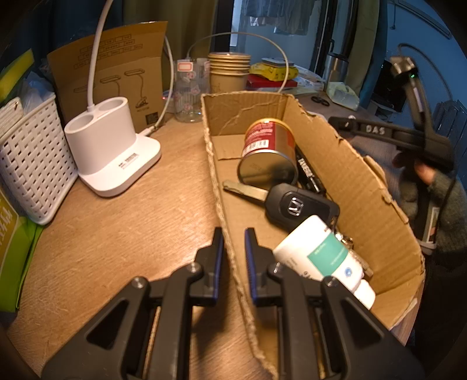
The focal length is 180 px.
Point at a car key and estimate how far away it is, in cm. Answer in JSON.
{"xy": [289, 205], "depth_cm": 14.2}
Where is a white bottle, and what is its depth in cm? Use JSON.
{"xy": [312, 250], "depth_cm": 8.9}
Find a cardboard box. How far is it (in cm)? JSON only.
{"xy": [128, 58], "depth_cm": 15.7}
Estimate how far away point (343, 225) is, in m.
0.147
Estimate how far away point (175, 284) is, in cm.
6.6
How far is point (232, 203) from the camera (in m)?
0.167
